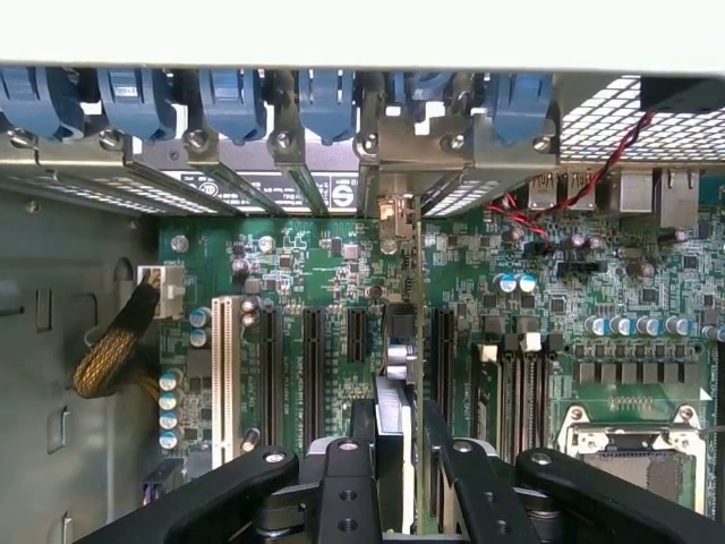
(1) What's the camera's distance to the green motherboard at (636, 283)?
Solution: 0.218 metres
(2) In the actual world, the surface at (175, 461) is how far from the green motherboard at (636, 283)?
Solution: 0.239 metres
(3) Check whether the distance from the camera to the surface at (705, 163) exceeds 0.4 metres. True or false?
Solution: False
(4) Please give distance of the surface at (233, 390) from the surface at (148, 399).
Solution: 0.042 metres
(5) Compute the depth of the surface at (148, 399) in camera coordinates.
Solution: 0.211 metres
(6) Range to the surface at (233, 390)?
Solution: 0.207 metres
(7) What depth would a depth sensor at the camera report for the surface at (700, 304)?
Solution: 0.218 metres
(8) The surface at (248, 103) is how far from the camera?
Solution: 0.090 metres
